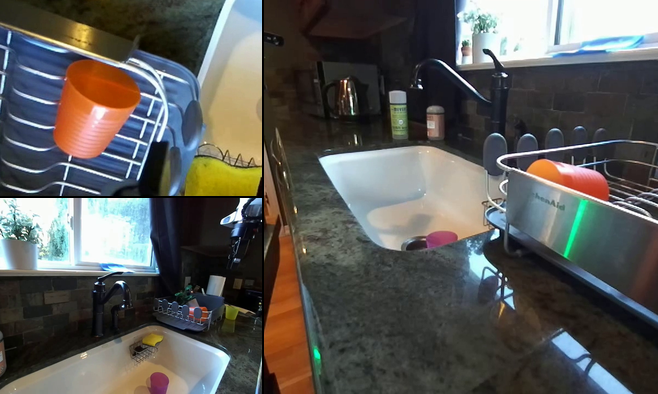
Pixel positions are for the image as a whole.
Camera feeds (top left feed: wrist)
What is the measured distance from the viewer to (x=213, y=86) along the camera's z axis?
72.8 cm

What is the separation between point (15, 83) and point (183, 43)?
0.635ft

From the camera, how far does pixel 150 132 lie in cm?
46.7

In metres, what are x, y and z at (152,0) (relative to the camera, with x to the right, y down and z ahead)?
(0.026, -0.111, 0.463)

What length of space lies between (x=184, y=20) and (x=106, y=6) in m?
0.09

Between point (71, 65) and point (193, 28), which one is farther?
point (193, 28)

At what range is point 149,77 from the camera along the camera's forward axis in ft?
1.23

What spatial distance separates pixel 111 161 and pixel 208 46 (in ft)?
0.60

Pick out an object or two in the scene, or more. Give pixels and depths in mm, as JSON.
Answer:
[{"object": "yellow sponge", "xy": [222, 183], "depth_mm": 613}]

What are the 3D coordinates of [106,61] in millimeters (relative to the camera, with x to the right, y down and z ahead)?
(-20, -33, 370)

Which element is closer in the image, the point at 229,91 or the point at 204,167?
the point at 204,167

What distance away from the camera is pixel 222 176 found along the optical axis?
1.997 feet

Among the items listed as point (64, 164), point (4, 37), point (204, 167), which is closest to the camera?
point (4, 37)

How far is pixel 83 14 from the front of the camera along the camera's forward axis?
0.48 m

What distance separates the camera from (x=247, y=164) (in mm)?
772

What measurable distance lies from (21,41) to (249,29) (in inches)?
15.38

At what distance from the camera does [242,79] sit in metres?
0.71

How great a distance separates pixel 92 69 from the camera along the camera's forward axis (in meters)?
0.42
